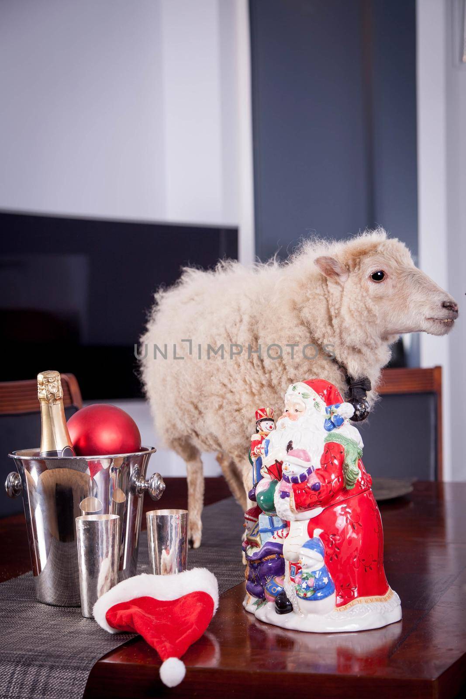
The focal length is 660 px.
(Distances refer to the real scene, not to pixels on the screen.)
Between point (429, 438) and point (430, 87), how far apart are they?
83.1 inches

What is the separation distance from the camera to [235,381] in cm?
103

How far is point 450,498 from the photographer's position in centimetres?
150

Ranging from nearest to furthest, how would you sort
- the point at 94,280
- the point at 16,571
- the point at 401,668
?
the point at 401,668 < the point at 16,571 < the point at 94,280

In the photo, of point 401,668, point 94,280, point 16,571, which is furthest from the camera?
point 94,280

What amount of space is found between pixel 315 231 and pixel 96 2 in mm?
1530

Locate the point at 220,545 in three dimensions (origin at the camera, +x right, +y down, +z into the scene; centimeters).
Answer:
(-2, 33, 111)

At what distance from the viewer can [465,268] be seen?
3.68 metres

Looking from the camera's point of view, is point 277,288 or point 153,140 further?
point 153,140

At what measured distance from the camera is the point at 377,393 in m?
1.12

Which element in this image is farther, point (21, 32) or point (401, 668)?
point (21, 32)

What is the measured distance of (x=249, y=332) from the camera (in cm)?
105

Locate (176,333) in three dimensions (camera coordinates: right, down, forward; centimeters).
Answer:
(-10, -3, 112)

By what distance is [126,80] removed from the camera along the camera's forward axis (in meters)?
3.21

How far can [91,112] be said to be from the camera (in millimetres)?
3145

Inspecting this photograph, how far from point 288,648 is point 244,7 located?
11.3ft

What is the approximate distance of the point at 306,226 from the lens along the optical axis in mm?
3424

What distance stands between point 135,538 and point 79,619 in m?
0.14

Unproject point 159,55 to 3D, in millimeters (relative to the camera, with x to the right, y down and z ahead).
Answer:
(-364, -1455, 3252)

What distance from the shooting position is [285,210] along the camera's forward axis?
3428 mm

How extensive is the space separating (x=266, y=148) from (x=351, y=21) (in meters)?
0.75

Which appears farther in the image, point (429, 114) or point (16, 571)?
point (429, 114)

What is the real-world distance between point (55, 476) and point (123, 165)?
2652mm
